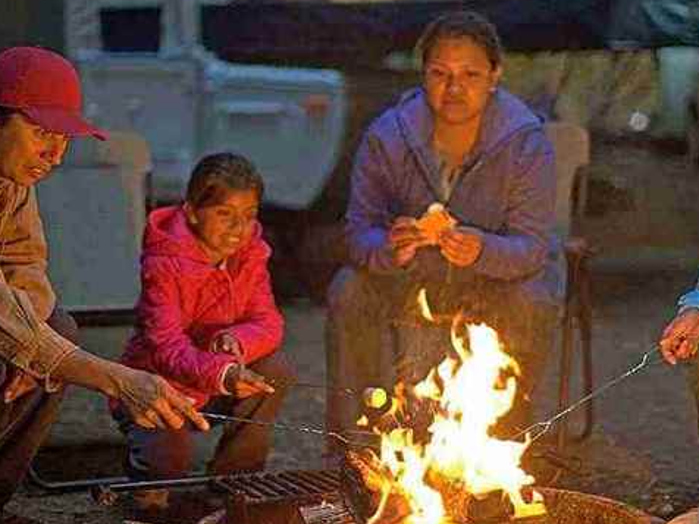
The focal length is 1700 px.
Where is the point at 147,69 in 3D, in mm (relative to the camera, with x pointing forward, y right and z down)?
(8127, -966, -920)

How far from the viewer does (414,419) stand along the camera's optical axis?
359cm

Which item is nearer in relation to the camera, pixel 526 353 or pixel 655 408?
pixel 526 353

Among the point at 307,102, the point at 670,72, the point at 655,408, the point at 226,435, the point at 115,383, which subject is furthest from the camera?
the point at 670,72

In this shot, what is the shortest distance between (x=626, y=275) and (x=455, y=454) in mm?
6786

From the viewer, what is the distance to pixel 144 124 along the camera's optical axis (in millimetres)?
8148

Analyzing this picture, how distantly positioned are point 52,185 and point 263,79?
1785mm

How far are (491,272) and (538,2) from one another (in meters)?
4.20

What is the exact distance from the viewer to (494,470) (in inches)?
136

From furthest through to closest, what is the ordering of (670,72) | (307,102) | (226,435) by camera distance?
(670,72) > (307,102) > (226,435)

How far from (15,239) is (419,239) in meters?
1.17

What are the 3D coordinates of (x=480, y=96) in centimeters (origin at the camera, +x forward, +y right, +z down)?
(475, 37, -47)

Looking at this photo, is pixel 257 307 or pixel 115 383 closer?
pixel 115 383

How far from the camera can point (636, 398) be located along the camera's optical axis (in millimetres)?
6171

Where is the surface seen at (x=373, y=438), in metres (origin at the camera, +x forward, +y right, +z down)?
(4.36, 0.06, 0.45)

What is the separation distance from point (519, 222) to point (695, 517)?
4.73 ft

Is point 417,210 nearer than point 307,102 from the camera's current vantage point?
Yes

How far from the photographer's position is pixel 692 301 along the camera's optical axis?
4.02 meters

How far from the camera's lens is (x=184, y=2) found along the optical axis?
811cm

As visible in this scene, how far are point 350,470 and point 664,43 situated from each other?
600 centimetres

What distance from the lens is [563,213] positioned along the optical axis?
5.55m

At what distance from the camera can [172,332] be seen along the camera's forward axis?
4.27 metres

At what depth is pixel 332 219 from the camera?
8643 millimetres
